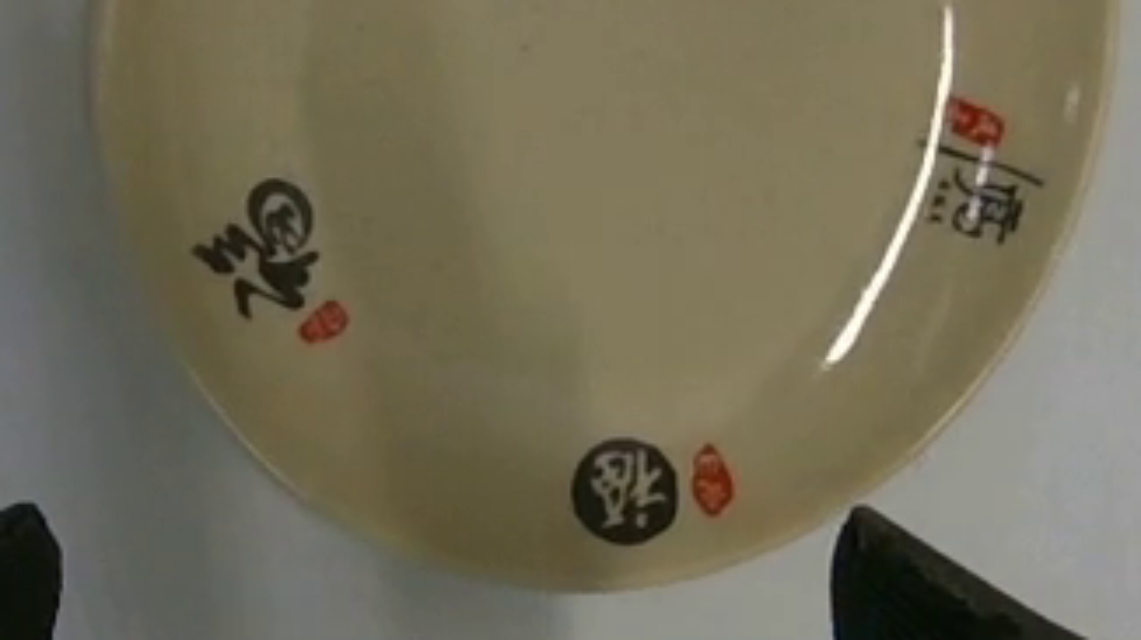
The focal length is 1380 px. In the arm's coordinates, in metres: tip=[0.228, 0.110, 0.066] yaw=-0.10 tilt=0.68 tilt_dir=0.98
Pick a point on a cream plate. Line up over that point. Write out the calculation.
Cream plate: at (603, 15)
Going straight down, the gripper lands at: (324, 391)
Error right in the picture ≈ 0.042 m
Error up in the picture ≈ 0.051 m
Picture right, in the arm's axes = (cos(yaw), sin(yaw)) = (cos(-0.10), sin(-0.10)) = (0.995, -0.100)
Picture up, in the arm's axes = (-sin(yaw), cos(yaw)) = (0.100, 0.995)
Move = error right × picture right + error up × picture up = 0.042 × (0.995, -0.100) + 0.051 × (0.100, 0.995) = (0.047, 0.047) m
New position = tip + move = (0.228, 0.110) + (0.047, 0.047) = (0.275, 0.157) m
Distance to move = √(0.047² + 0.047²) = 0.066 m
Lined up before moving (within 0.02 m)? 0.066 ≥ 0.02, so no
